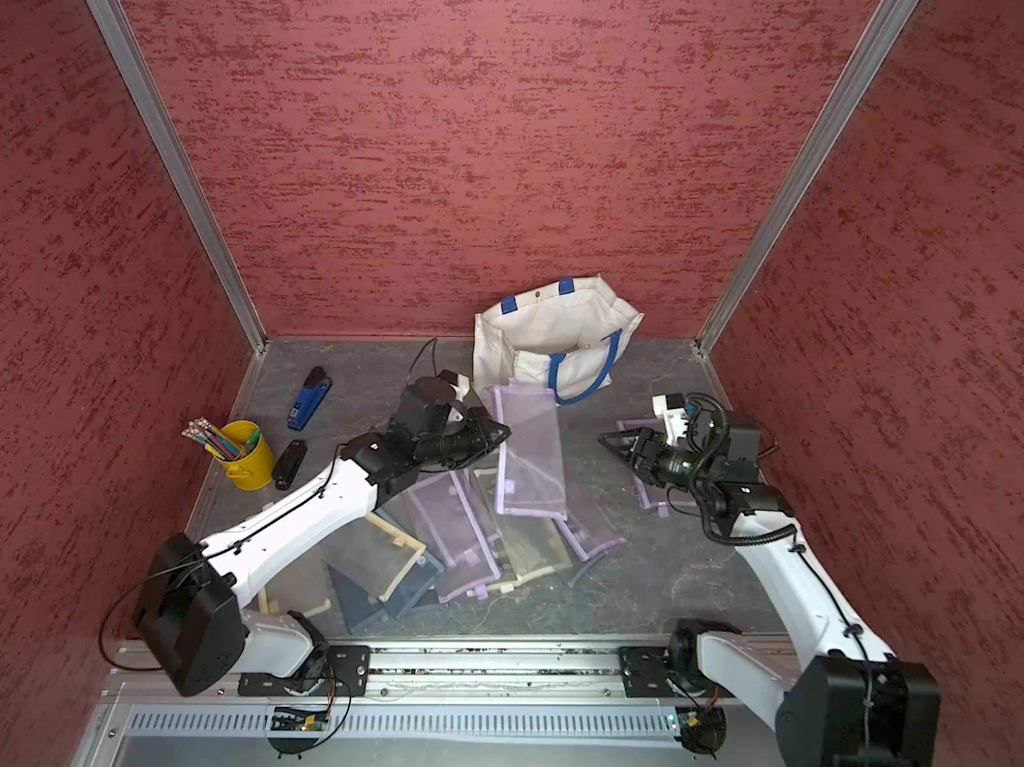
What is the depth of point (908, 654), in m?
0.705
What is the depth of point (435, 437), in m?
0.643
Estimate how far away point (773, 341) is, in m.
1.015
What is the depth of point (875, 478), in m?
0.761
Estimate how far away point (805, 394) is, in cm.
91.4
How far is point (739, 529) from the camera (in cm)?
55.8
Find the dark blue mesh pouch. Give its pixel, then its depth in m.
(362, 611), 0.810 m
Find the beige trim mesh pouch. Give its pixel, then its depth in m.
(387, 555), 0.848 m
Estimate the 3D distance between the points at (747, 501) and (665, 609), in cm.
35.3
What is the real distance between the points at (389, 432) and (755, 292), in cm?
93.8
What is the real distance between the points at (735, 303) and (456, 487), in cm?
82.2
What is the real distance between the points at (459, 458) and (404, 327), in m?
0.634
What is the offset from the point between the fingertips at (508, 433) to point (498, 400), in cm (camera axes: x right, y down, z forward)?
-1.4, -5.3, 2.2
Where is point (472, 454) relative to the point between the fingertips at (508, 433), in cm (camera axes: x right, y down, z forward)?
-6.0, 2.3, -8.0
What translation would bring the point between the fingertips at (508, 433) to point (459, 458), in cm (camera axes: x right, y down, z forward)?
-7.9, 2.6, -8.6
